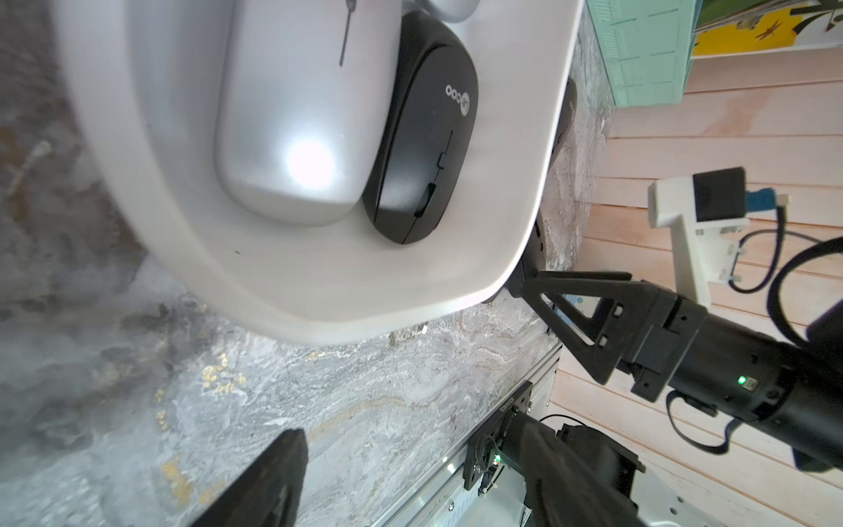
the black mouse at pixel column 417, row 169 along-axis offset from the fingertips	7.3 cm
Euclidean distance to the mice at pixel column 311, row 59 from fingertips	11.2 cm
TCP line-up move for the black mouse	Right by 0.1 cm, then up by 6.6 cm
